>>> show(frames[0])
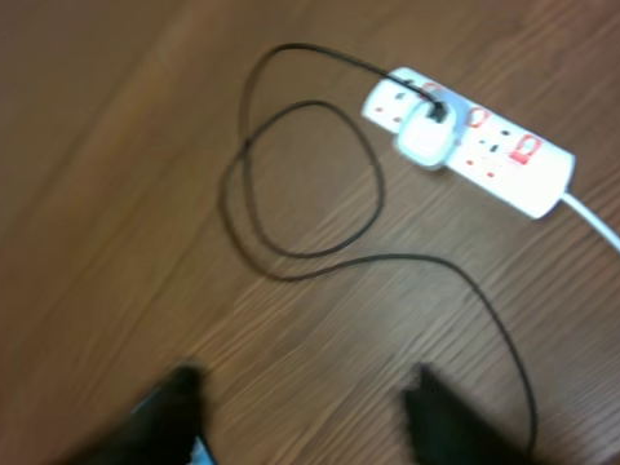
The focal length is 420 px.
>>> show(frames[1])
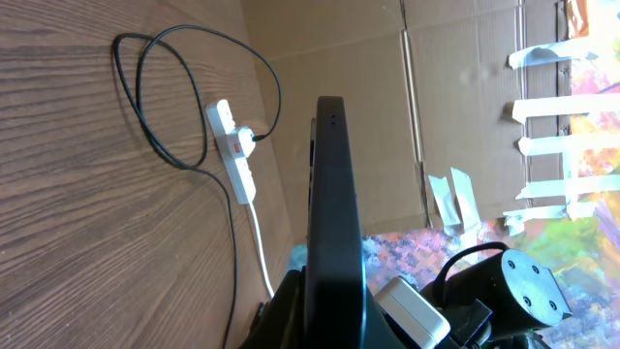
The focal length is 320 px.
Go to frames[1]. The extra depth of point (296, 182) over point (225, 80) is 351 mm.
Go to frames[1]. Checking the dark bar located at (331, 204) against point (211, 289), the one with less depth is the dark bar located at (331, 204).
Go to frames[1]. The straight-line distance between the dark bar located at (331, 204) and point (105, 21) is 396 mm.
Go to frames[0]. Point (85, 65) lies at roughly 576 mm from the camera.
